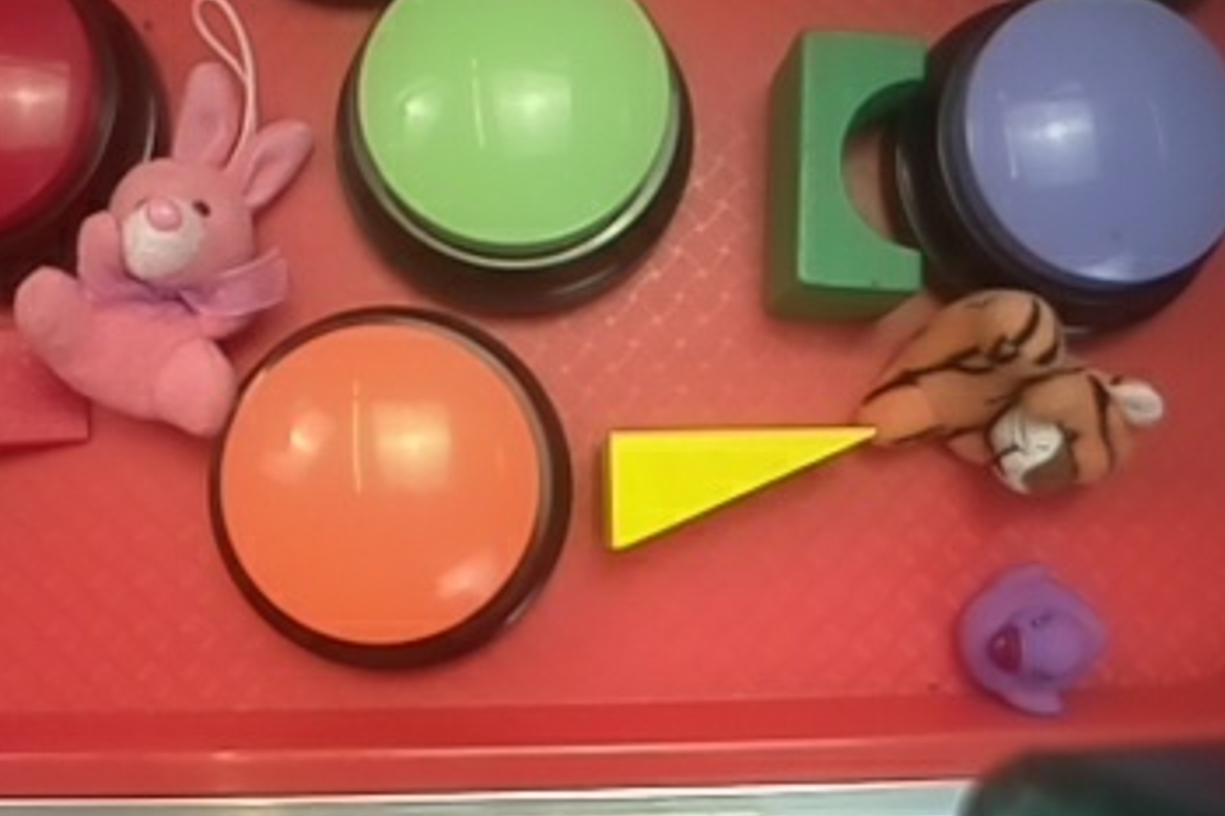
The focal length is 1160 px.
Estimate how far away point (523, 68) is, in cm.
24.9
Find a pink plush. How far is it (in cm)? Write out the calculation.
Location: (176, 278)
Opposite edges: (92, 397), (283, 124)
Size in the image = √((283 - 92)² + (397 - 124)²) = 333 px
Actual size ≈ 7.9 cm
Distance from the camera = focal length × actual size / size in the image = 1160 × 7.9 / 333 = 27.5 cm
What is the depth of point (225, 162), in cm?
27.2
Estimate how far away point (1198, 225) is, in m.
0.254
